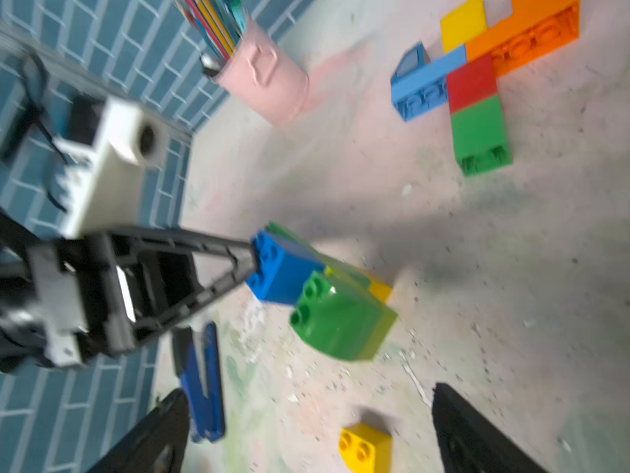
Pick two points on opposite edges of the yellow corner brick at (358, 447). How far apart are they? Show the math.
Physical size ≈ 4.0 cm
Endpoints: (338, 447), (391, 447)
Size in pixels = 391 - 338 = 53 px
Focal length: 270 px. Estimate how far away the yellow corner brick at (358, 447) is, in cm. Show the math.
Distance = focal length * physical size / size in pixels = 270 * 4.0 / 53 = 20.4 cm
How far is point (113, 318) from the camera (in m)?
0.143
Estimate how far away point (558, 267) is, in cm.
17.1
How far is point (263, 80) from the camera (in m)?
0.372
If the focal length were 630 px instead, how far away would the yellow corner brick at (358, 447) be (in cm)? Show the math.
Distance = focal length * physical size / size in pixels = 630 * 4.0 / 53 = 47.5 cm
